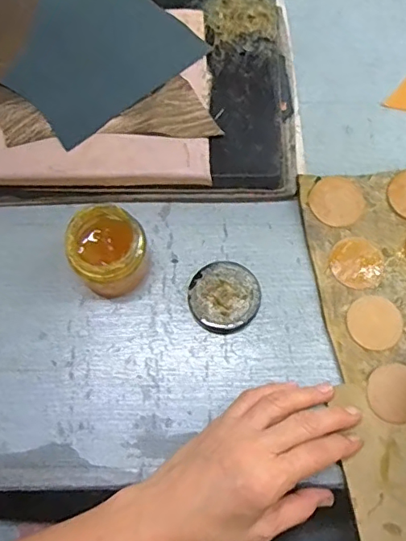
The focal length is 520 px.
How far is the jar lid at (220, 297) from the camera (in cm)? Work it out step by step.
Opposite edges: (186, 297), (261, 297)
Real size ≈ 6.2 cm
Apparent size = 261 - 186 = 75 px
Distance from the camera = focal length × real size / apparent size = 520 × 6.2 / 75 = 43.0 cm
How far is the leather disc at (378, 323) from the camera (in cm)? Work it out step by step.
Opposite edges: (345, 322), (403, 322)
Real size ≈ 4.7 cm
Apparent size = 403 - 345 = 58 px
Distance from the camera = focal length × real size / apparent size = 520 × 4.7 / 58 = 42.1 cm
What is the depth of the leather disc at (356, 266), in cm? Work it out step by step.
Opposite edges: (328, 263), (385, 263)
Real size ≈ 4.8 cm
Apparent size = 385 - 328 = 57 px
Distance from the camera = focal length × real size / apparent size = 520 × 4.8 / 57 = 43.8 cm
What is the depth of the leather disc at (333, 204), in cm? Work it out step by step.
Opposite edges: (307, 203), (365, 203)
Real size ≈ 5.1 cm
Apparent size = 365 - 307 = 58 px
Distance from the camera = focal length × real size / apparent size = 520 × 5.1 / 58 = 45.7 cm
